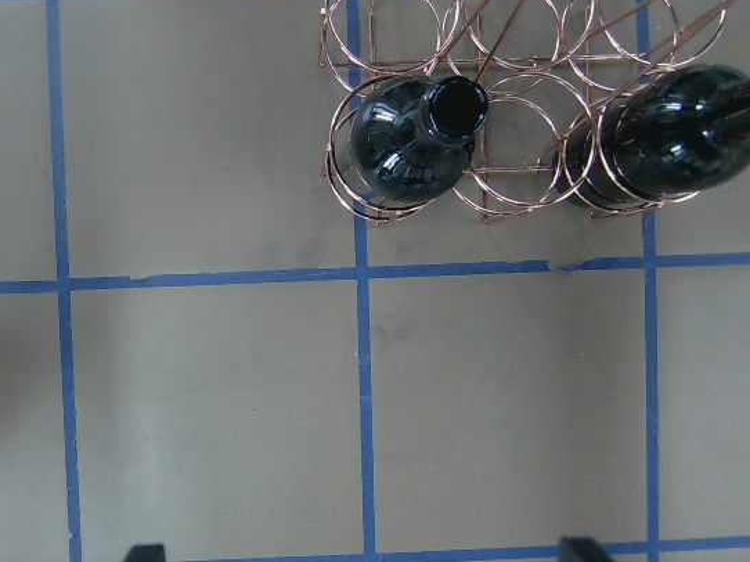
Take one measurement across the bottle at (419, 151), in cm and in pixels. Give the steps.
Actual size ≈ 6.6 cm
Opposite edges: (419, 78), (419, 201)
Size in the image = 201 - 78 = 123 px
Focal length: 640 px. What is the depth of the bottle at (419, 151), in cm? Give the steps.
Distance = focal length × actual size / size in the image = 640 × 6.6 / 123 = 34.3 cm
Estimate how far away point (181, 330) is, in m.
0.53
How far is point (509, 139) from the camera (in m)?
0.52
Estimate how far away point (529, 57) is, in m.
0.52
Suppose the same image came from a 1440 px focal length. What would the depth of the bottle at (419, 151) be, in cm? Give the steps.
Distance = focal length × actual size / size in the image = 1440 × 6.6 / 123 = 77.3 cm
